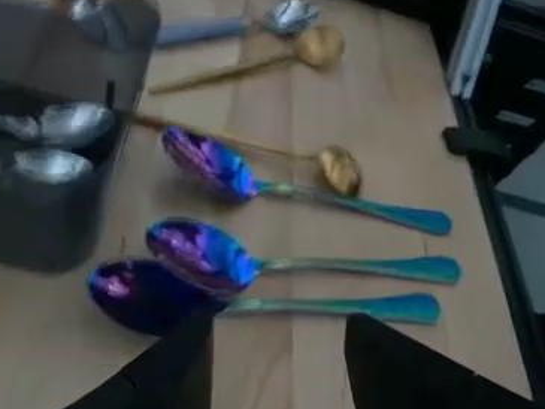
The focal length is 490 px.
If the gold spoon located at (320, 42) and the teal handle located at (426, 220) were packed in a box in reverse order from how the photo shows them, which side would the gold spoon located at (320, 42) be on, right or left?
Right

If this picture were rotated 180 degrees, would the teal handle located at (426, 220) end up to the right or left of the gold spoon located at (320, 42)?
Left

